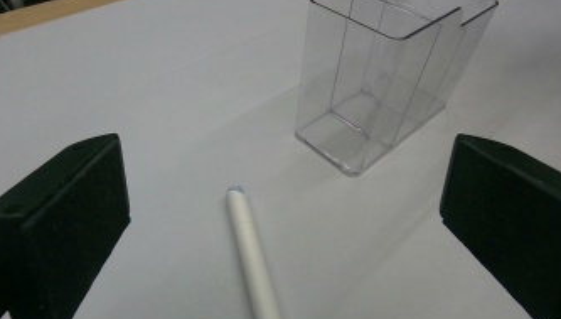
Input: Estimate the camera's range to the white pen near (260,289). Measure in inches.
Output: 7.3 inches.
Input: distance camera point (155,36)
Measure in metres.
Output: 0.377 metres.
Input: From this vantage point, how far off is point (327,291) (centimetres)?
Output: 19.7 centimetres.
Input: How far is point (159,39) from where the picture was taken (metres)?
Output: 0.372 metres.
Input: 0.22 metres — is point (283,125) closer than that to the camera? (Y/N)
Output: N.
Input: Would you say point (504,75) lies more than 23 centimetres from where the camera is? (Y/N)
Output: Y.
